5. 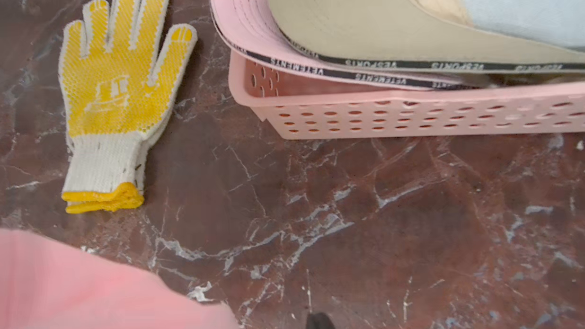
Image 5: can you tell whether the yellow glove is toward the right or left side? left
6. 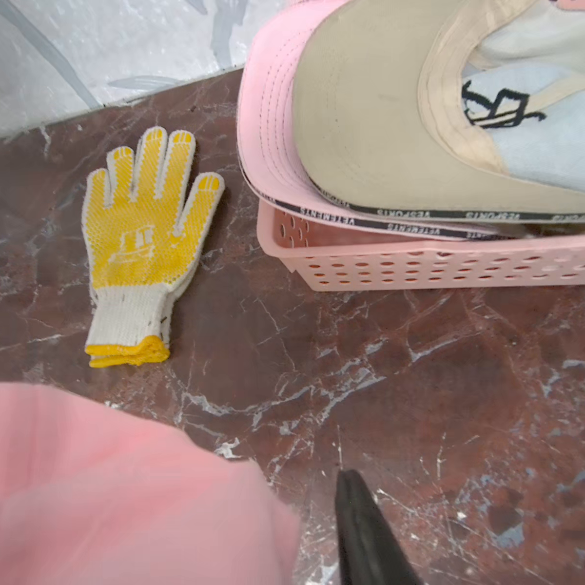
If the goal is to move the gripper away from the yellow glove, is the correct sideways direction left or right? right
